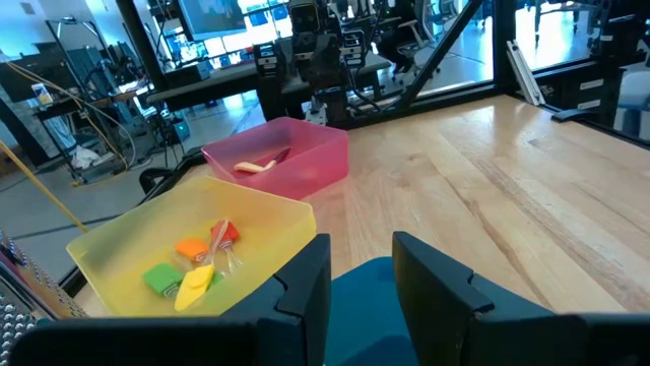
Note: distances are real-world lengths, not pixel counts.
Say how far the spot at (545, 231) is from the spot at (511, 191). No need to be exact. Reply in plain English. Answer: I'd say 75 millimeters.
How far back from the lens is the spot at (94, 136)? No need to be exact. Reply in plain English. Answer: About 4540 millimeters.
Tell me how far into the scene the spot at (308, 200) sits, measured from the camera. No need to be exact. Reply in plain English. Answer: About 494 millimeters.
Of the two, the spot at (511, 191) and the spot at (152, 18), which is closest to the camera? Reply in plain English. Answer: The nearer one is the spot at (511, 191).
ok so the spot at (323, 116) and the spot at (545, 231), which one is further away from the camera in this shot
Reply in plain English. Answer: Farther: the spot at (323, 116)
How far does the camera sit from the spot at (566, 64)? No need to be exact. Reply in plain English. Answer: Somewhere near 747 millimeters.
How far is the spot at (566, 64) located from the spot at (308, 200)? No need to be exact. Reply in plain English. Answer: Around 698 millimeters.
